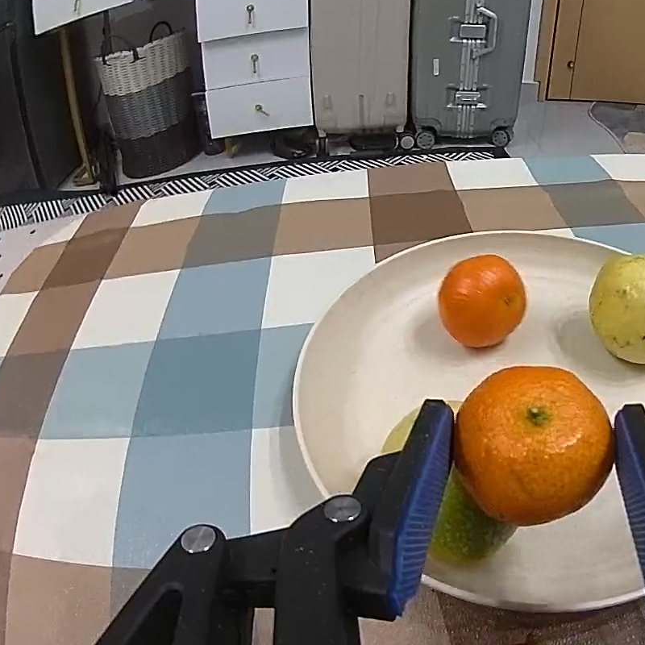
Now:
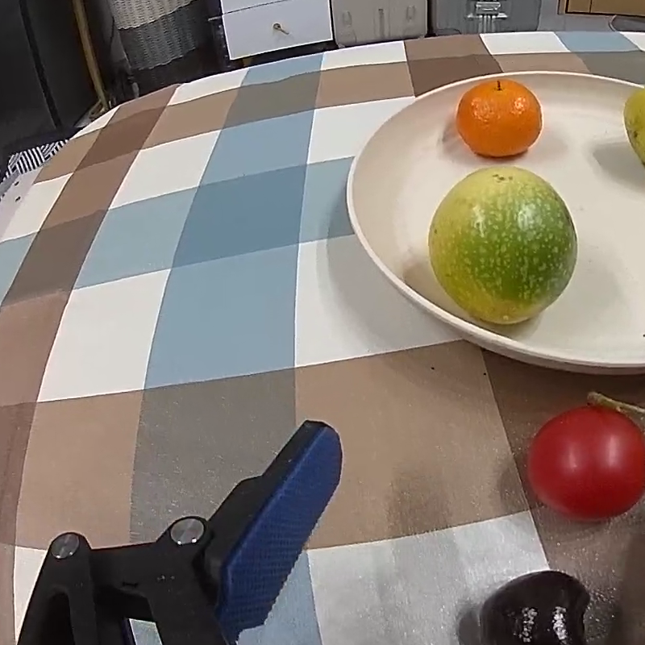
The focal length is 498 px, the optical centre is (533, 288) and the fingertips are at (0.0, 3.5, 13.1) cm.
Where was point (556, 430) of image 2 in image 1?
out of view
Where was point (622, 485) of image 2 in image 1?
out of view
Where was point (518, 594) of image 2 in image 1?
out of view
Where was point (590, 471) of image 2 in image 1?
out of view
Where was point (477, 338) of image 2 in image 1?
[422, 579]
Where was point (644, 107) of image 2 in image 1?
[607, 293]
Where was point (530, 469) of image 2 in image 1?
out of view
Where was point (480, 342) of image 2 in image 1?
[424, 582]
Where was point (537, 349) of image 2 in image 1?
[477, 594]
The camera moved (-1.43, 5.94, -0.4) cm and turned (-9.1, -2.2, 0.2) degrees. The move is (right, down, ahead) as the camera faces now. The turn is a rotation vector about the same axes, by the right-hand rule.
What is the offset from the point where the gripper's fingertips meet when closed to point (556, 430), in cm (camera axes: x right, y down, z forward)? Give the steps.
In image 1: out of view, so can't triangulate
Estimated depth ≈ 13.9 cm
Right of the camera = (x − centre x) × depth / focal length = (556 − 533) × 13.9 / 498 = 0.6 cm
Down from the camera = (y − centre y) × depth / focal length = (430 − 288) × 13.9 / 498 = 4.0 cm
Offset = (right, down, depth) − fingertips = (0.6, 4.0, 13.9) − (0.0, 3.5, 13.1) = (0.6, 0.5, 0.8) cm
Between the fingers? maybe
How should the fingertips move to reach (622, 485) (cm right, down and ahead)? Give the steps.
In image 1: out of view, so can't triangulate
Estimated depth ≈ 13.3 cm
Right of the camera ≈ 2.6 cm
Down from the camera ≈ 5.7 cm
Offset = (right, down, depth) − fingertips = (2.6, 5.7, 13.3) − (0.0, 3.5, 13.1) = (2.6, 2.2, 0.2) cm
Between the fingers? no
